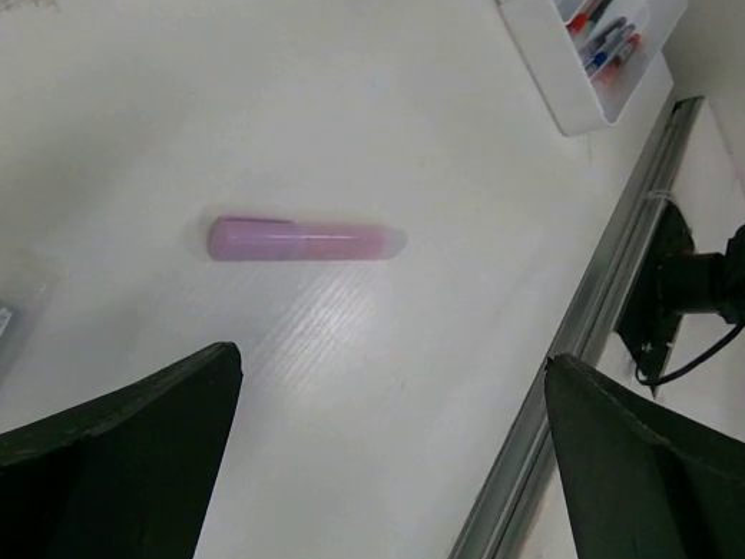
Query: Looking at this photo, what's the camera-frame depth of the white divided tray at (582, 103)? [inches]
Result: ~18.5 in
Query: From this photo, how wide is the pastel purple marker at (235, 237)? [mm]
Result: ~21 mm
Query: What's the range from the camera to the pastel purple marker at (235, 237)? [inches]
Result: ~10.9 in
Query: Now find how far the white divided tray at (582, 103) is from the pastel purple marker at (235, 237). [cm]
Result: ~32.9 cm
